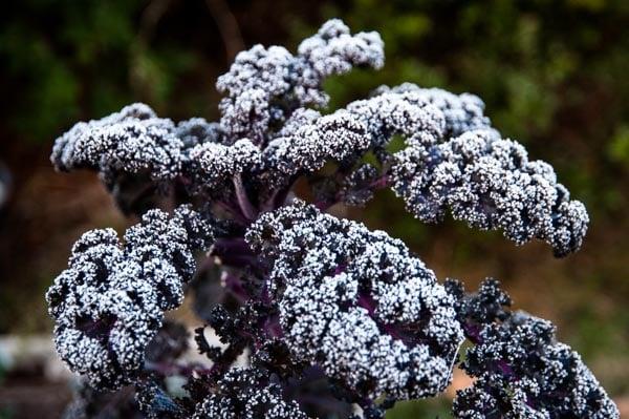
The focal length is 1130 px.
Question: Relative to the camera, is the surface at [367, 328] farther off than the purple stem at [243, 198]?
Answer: no

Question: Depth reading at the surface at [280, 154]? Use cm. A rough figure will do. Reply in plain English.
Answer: It's 70 cm away.

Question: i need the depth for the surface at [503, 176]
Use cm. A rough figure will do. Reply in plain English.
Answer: I'd estimate 69 cm.

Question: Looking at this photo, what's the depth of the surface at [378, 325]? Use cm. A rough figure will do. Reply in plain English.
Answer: Depth: 63 cm.

